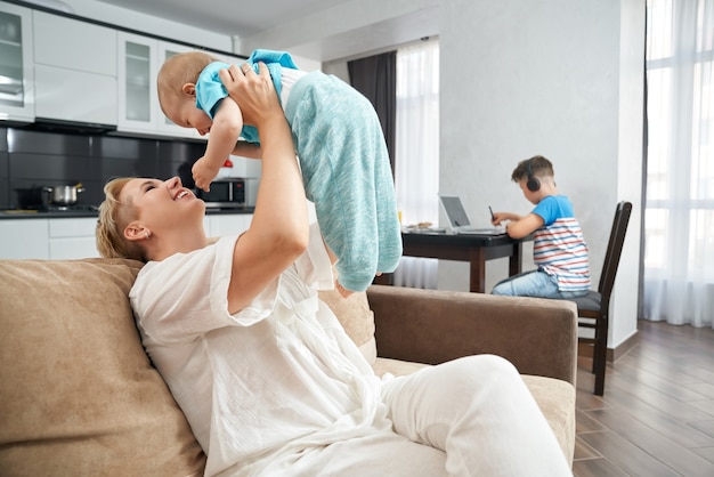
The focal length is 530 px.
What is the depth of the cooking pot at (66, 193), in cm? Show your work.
Endpoints: (42, 193), (84, 188)
Physical size ≈ 32.9 cm
Size in the image = √((84 - 42)² + (193 - 188)²) = 42 px
Distance from the camera = focal length × physical size / size in the image = 530 × 32.9 / 42 = 415.2 cm
